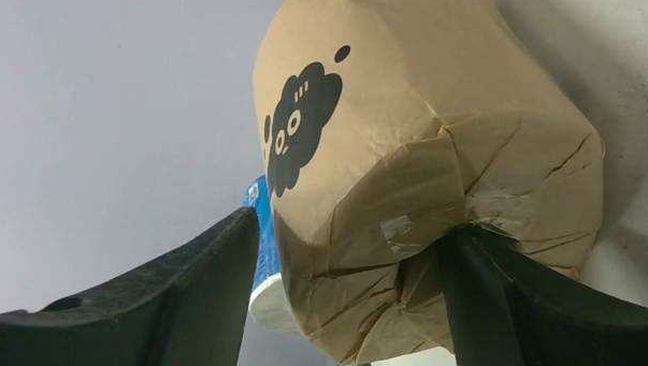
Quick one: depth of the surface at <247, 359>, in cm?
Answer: 65.8 cm.
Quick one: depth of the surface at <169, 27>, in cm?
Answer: 50.1 cm.
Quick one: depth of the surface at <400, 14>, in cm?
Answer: 13.3 cm.
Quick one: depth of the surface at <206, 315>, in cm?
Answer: 10.1 cm.
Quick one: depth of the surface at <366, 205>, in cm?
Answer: 11.2 cm.
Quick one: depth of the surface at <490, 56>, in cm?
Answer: 12.1 cm.
